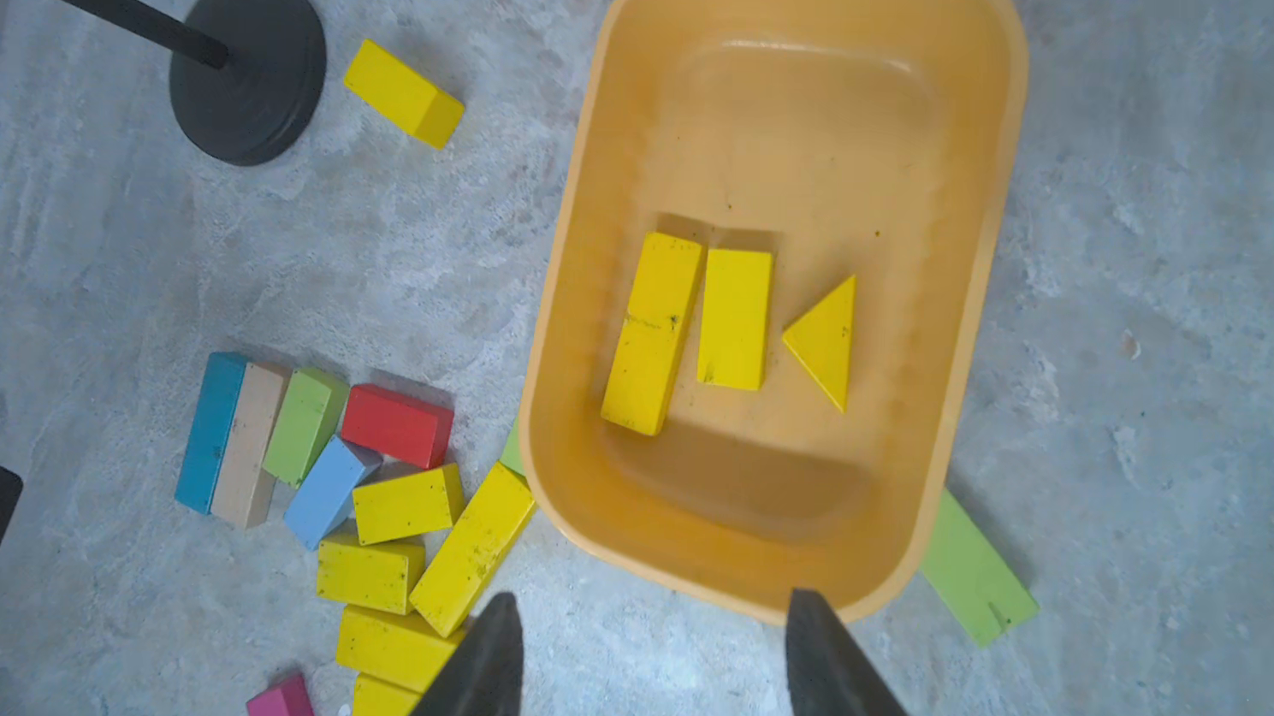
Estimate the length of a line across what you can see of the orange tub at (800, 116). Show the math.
True span ≈ 16.5 cm
Opposite edges: (559, 220), (980, 310)
Span in the image = √((980 - 559)² + (310 - 220)²) = 431 px
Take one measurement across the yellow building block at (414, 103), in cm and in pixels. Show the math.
True span ≈ 6.6 cm
Opposite edges: (353, 61), (453, 130)
Span in the image = √((453 - 353)² + (130 - 61)²) = 121 px
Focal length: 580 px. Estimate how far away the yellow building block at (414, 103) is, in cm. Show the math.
Distance = focal length · true span / span in the image = 580 · 6.6 / 121 = 31.6 cm
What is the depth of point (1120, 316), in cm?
24.7
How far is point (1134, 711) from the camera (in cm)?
23.9
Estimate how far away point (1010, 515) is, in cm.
25.5
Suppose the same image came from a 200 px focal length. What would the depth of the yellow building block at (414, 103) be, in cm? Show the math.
Distance = focal length · true span / span in the image = 200 · 6.6 / 121 = 10.9 cm
